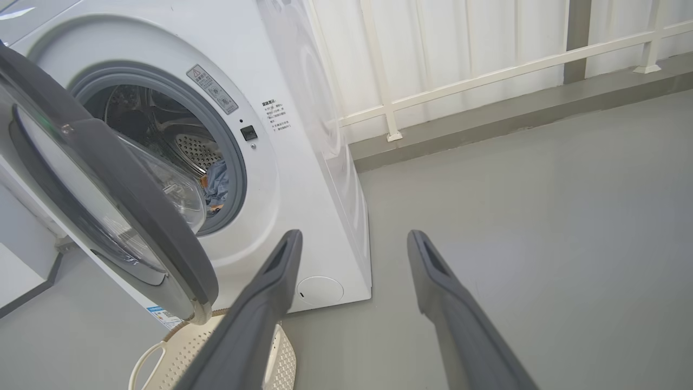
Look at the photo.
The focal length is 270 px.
**Question:** Say the depth of the surface at column 79, row 57. In centimeters, please.
**Answer:** ~35.6cm

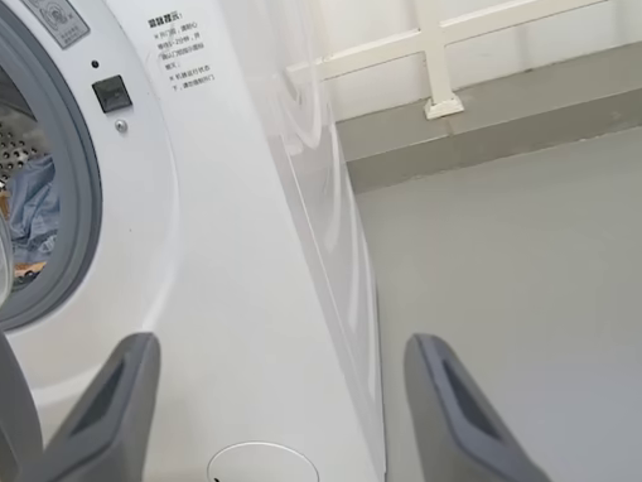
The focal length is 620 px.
**Question:** Say the depth of the surface at column 18, row 309. In centimeters, please.
**Answer:** ~49.1cm

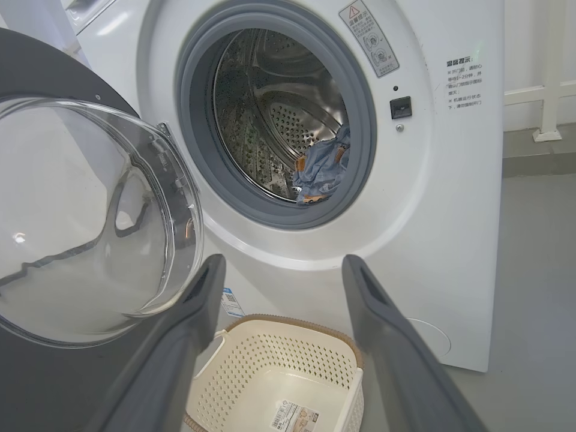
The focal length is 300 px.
**Question:** Say the depth of the surface at column 119, row 55. In centimeters, please.
**Answer:** ~42.4cm

